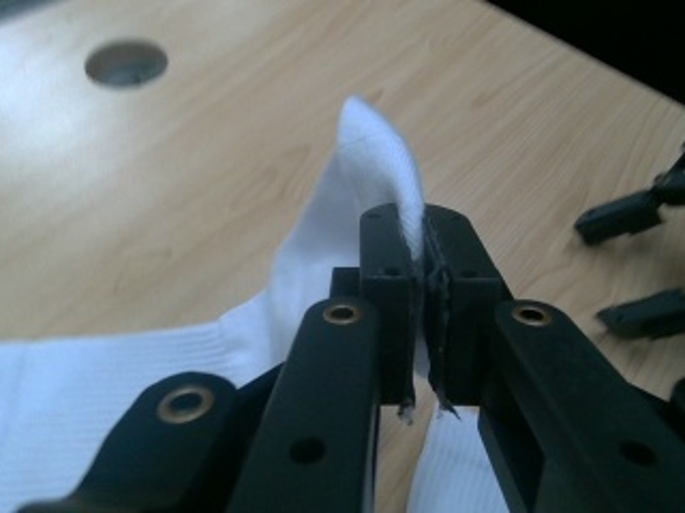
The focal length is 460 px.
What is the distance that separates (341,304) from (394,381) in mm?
19

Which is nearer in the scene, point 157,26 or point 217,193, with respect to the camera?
point 217,193

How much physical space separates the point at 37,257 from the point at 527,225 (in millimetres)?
254

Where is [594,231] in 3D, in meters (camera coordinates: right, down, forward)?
(0.135, -0.013, 0.238)

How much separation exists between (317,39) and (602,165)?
0.707 ft

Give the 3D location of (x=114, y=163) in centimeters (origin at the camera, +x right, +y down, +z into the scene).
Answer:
(-12.4, -5.1, 26.2)

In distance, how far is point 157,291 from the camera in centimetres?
22.4

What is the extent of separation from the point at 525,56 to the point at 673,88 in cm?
14.7

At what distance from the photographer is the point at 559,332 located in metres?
0.072

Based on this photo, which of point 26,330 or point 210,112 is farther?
point 210,112

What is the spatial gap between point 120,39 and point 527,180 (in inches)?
11.05

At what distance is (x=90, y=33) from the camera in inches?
12.45

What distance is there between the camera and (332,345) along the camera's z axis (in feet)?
0.235

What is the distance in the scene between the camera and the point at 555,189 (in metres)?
0.276

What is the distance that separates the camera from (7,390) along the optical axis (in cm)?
19.7

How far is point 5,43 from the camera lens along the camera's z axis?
30.3cm

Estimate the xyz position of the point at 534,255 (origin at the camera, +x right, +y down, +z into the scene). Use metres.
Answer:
(0.107, -0.001, 0.250)

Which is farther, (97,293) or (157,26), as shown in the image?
(157,26)

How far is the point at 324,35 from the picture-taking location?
338 mm

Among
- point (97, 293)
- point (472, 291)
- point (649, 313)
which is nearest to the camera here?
point (472, 291)

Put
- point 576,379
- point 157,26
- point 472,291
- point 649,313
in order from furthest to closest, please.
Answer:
point 157,26
point 649,313
point 472,291
point 576,379

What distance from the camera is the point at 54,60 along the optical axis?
11.81 inches

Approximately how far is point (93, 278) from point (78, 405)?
0.059m
